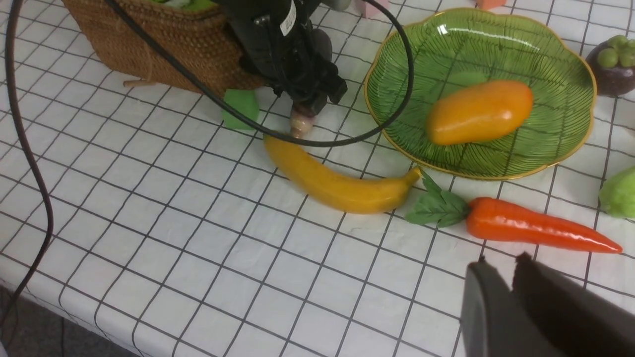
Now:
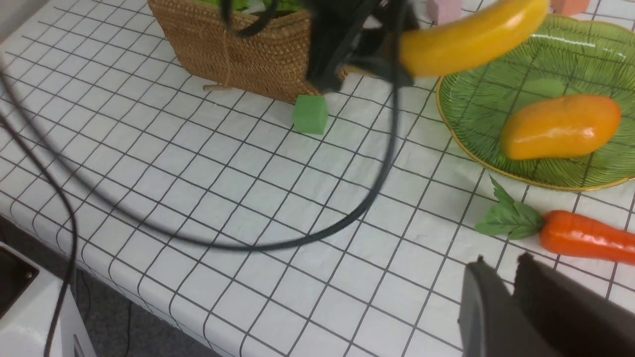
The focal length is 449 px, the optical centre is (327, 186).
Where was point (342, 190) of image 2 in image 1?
[275, 186]
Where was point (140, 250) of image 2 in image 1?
[60, 259]
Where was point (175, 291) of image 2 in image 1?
[100, 301]
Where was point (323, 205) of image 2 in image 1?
[257, 202]
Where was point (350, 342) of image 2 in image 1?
[287, 340]
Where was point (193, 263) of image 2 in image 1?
[119, 270]
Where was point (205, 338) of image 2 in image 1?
[135, 347]
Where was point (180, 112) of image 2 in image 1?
[101, 110]
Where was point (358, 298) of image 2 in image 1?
[294, 295]
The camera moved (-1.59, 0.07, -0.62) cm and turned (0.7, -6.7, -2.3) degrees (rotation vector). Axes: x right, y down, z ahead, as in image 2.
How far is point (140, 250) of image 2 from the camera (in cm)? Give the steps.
Same point in image 1: (60, 259)
Lens distortion: small
With the camera's turn undone = (60, 259) rotated by (-0.7, 6.7, 2.3) degrees = (124, 251)
Parallax in x = 124 - 140 = -16 px
Pixels from centre = 124 - 327 = -203 px
Depth = (focal length * move right - pixels from centre * move ahead) / parallax = (449 * (-1.59) - (-203) * (-0.62)) / (-16) = (-713.91 - 125.86) / (-16) = -839.77 / (-16) = 52.5 cm
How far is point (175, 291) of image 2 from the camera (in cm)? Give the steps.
Same point in image 1: (100, 301)
Lens distortion: small
With the camera's turn undone = (100, 301) rotated by (-0.7, 6.7, 2.3) degrees = (158, 293)
Parallax in x = 158 - 175 = -17 px
Pixels from centre = 158 - 327 = -169 px
Depth = (focal length * move right - pixels from centre * move ahead) / parallax = (449 * (-1.59) - (-169) * (-0.62)) / (-17) = (-713.91 - 104.78) / (-17) = -818.69 / (-17) = 48.2 cm
